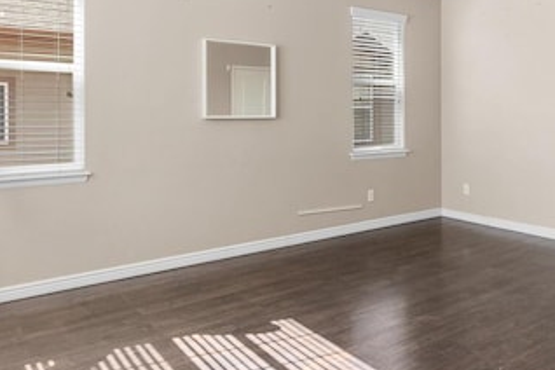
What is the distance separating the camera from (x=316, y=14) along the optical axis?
4807 millimetres

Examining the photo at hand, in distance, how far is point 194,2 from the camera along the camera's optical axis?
4.20 metres

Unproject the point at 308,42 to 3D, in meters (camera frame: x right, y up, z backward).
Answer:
(0.30, 1.36, -4.80)

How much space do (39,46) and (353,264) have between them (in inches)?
111

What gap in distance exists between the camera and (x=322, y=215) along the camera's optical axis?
5.13 meters

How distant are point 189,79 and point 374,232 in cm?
241

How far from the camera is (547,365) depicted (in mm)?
2526

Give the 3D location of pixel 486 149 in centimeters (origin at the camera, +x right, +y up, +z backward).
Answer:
(228, 39, -537)

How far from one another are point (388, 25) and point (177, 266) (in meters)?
3.19

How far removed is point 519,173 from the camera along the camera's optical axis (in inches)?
199

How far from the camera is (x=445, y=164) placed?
19.2 ft

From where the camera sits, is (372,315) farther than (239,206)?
No

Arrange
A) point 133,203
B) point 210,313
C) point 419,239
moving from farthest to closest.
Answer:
point 419,239, point 133,203, point 210,313

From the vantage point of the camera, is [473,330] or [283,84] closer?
[473,330]

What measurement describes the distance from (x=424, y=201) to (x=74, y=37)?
3925 mm

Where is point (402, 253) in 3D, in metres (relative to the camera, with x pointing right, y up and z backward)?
(1.11, -0.59, -4.53)

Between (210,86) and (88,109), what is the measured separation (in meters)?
0.93

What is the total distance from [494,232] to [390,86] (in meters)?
1.88

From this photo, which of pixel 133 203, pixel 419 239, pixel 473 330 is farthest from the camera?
pixel 419 239

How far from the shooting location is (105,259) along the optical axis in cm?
415

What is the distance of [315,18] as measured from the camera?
15.7 feet

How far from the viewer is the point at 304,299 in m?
3.62

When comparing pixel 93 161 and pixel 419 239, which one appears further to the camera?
pixel 419 239
